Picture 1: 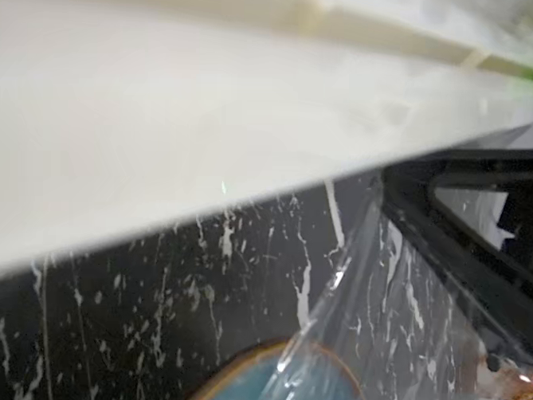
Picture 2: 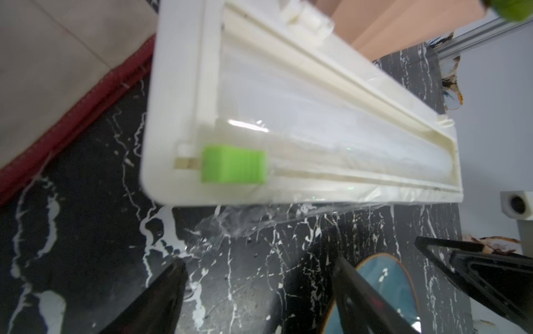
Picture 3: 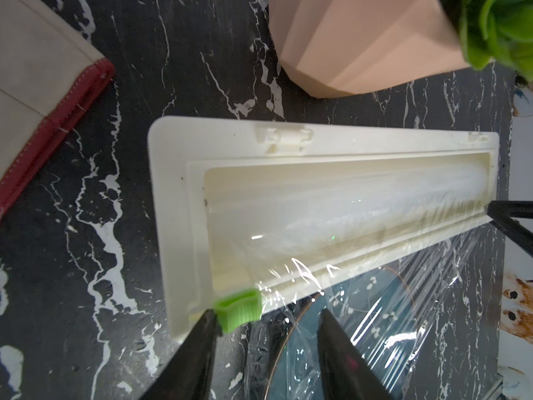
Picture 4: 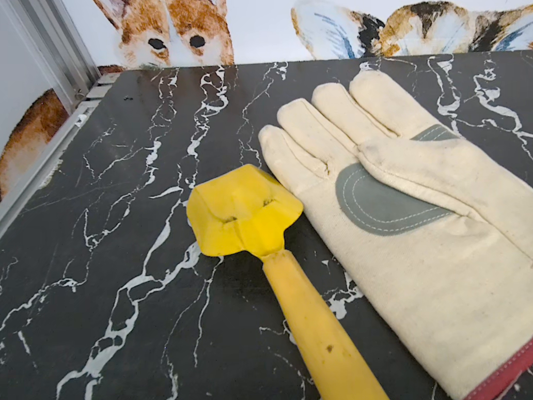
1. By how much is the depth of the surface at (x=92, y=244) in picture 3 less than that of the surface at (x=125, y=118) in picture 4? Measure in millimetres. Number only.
216
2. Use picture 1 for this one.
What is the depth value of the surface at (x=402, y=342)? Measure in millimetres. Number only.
372
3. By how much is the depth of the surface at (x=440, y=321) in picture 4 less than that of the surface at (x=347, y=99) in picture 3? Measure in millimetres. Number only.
72
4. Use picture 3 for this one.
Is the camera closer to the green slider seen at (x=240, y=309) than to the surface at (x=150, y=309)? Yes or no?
yes
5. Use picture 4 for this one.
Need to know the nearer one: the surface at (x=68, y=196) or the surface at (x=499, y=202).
surface at (x=499, y=202)
